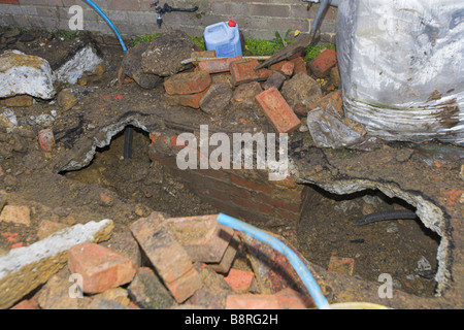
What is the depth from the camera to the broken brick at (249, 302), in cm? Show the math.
Edge pixels: (225, 301), (278, 301)
Actual size across the view ≈ 27.1 cm
Apparent size = 278 - 225 = 53 px
Focal length ≈ 370 px
Depth = focal length · actual size / apparent size = 370 · 27.1 / 53 = 189.2 cm
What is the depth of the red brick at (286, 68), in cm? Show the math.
Edge pixels: (288, 61), (288, 76)
Actual size across the view ≈ 13.6 cm
Apparent size = 76 - 61 = 15 px
Depth = focal length · actual size / apparent size = 370 · 13.6 / 15 = 335.5 cm
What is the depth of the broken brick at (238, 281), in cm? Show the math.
Edge pixels: (223, 277), (254, 277)
Actual size across the view ≈ 18.3 cm
Apparent size = 254 - 223 = 31 px
Depth = focal length · actual size / apparent size = 370 · 18.3 / 31 = 218.4 cm
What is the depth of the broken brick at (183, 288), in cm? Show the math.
Edge pixels: (170, 293), (201, 277)
Actual size across the view ≈ 18.3 cm
Apparent size = √((201 - 170)² + (293 - 277)²) = 35 px
Depth = focal length · actual size / apparent size = 370 · 18.3 / 35 = 193.5 cm
